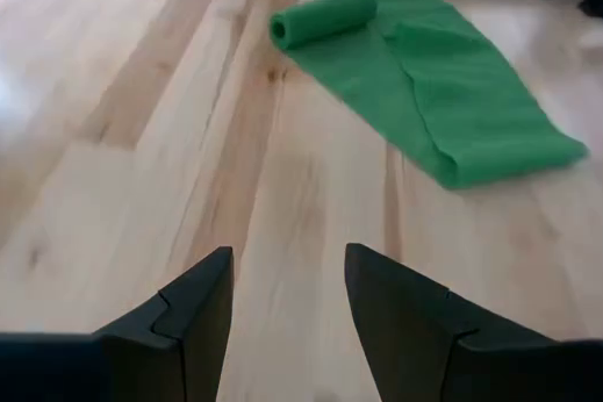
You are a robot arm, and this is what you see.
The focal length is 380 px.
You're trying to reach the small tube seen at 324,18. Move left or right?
right
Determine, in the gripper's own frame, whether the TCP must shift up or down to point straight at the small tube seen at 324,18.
up
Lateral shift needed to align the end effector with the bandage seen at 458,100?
15.1 centimetres right
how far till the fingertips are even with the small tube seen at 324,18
26.3 centimetres
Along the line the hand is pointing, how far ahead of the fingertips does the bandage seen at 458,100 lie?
20.4 centimetres
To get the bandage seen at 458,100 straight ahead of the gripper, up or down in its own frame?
up
